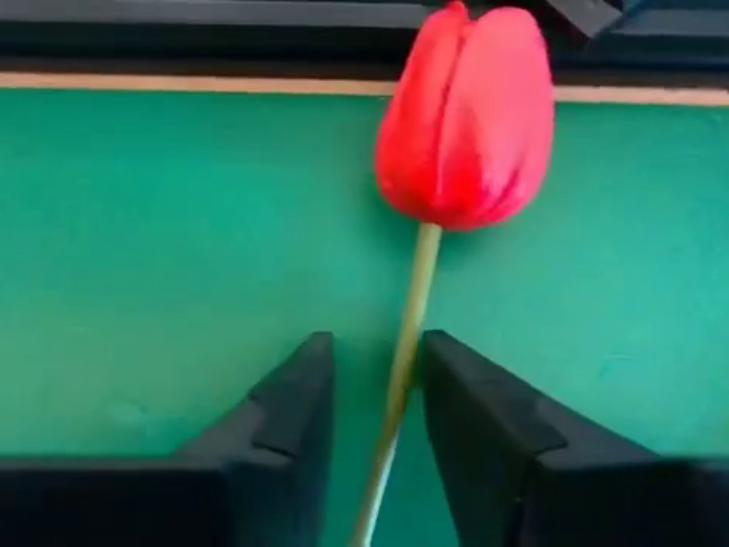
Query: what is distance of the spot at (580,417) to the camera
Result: Roughly 6.8 centimeters.
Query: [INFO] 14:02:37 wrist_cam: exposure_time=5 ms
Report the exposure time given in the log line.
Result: The exposure time is 5 ms.
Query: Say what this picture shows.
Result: A red tulip with a pale green stem lies on a green surface, with two dark gripper fingers on either side of its stem.
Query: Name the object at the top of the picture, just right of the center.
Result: It is the red head of a tulip.
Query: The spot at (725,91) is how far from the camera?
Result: Its depth is about 12.5 centimeters.
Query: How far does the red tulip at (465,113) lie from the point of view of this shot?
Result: The red tulip at (465,113) sits about 8.7 centimeters away.
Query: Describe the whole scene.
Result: A single red tulip lies on a smooth green surface, its pale stem running down toward the bottom edge. Two dark gripper fingers reach in from the bottom, one on each side of the stem. Along the top, a thin tan edge borders a dark area with black objects.
